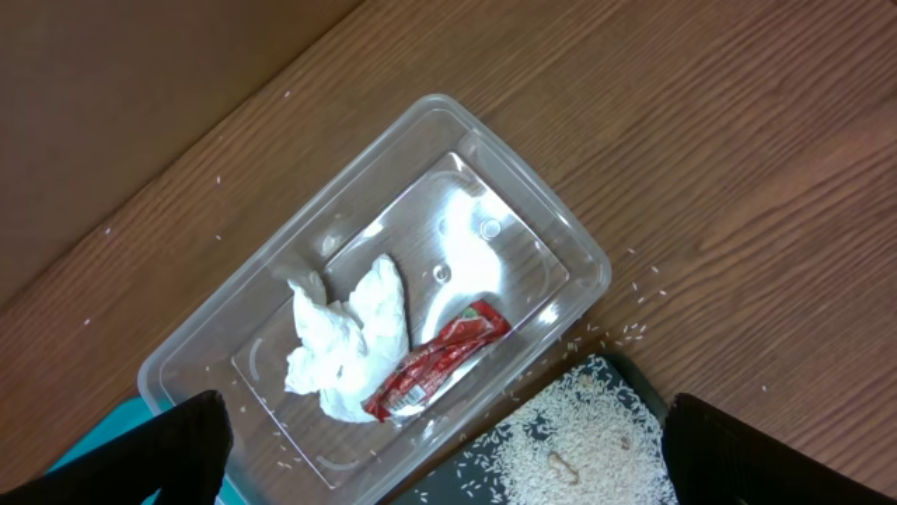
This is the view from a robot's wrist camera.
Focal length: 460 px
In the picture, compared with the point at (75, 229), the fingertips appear lower.
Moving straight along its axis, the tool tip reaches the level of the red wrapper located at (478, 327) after 25 centimeters.
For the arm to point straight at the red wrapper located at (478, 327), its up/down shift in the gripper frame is 15 centimeters down.
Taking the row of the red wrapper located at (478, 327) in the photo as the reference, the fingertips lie below it.
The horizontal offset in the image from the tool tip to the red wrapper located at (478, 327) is 3 centimeters to the right.
